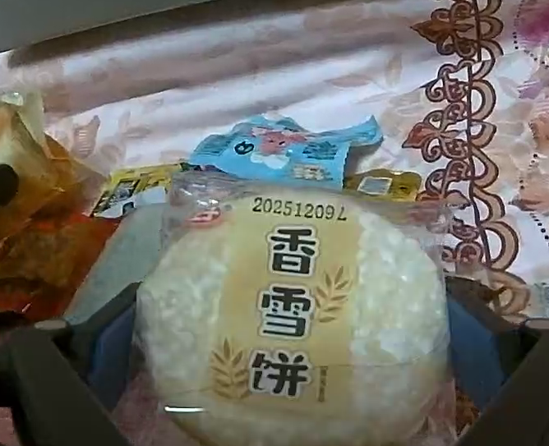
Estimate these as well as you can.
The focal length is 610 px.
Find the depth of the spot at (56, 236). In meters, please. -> 0.276 meters or so.
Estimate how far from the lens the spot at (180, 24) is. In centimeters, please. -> Looks like 33.1 centimeters.
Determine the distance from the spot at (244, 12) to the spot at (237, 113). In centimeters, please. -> Approximately 6.5 centimeters.
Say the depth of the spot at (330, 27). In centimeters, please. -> 31.6 centimeters or so.
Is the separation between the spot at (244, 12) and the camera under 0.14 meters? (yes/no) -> No.
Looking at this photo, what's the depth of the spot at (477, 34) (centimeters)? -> Depth: 31.2 centimeters.
